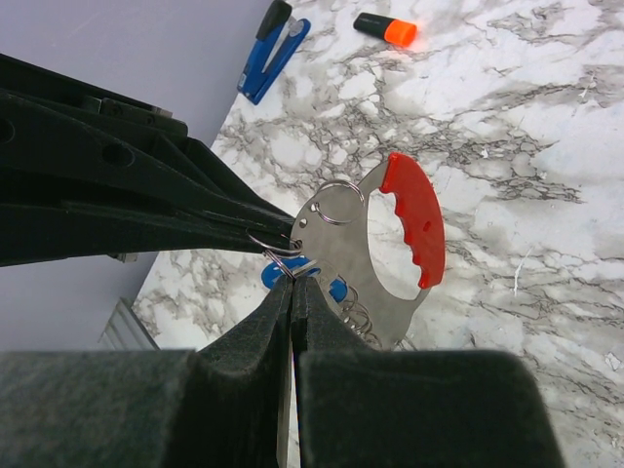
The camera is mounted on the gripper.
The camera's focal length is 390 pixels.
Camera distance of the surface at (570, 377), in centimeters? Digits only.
26.2
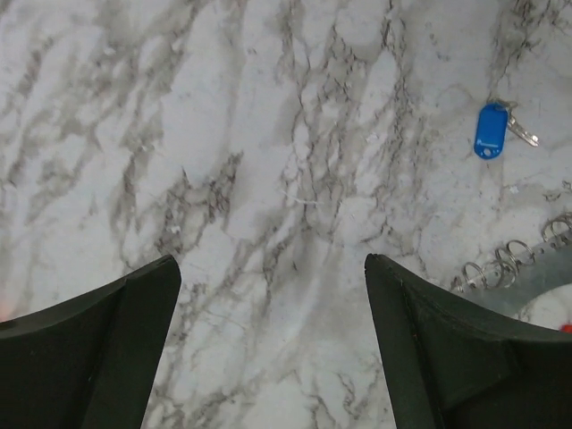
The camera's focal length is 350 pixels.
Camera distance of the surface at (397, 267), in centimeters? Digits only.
12.4
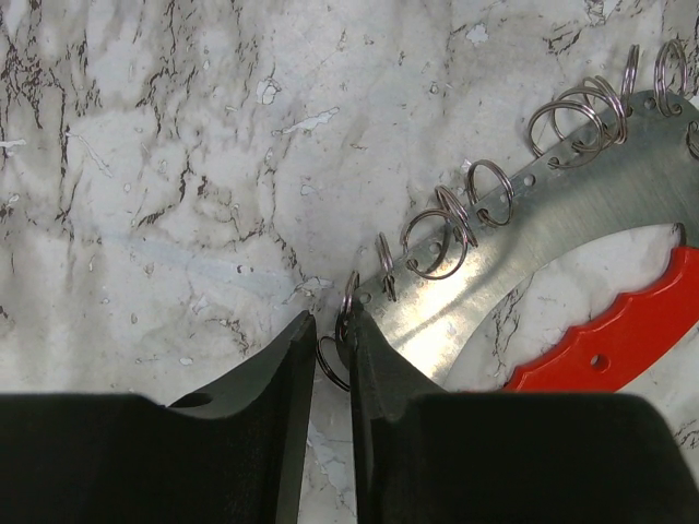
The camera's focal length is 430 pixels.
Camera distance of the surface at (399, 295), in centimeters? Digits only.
15.5
